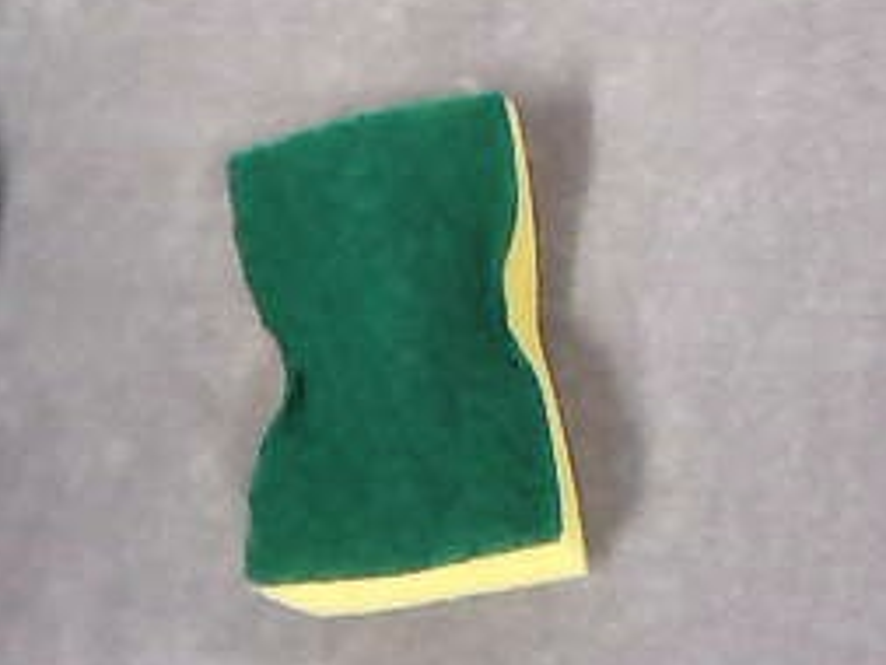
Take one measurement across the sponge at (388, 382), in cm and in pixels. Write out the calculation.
True span ≈ 10.3 cm
Edges: (349, 120), (422, 604)
Span in pixels = √((422 - 349)² + (604 - 120)²) = 489 px
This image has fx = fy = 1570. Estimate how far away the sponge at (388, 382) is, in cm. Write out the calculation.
Depth = focal length · true span / span in pixels = 1570 · 10.3 / 489 = 33.1 cm
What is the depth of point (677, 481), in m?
0.329
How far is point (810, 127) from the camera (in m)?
0.350
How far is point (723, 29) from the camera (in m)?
0.367
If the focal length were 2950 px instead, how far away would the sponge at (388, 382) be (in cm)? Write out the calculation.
Depth = focal length · true span / span in pixels = 2950 · 10.3 / 489 = 62.1 cm
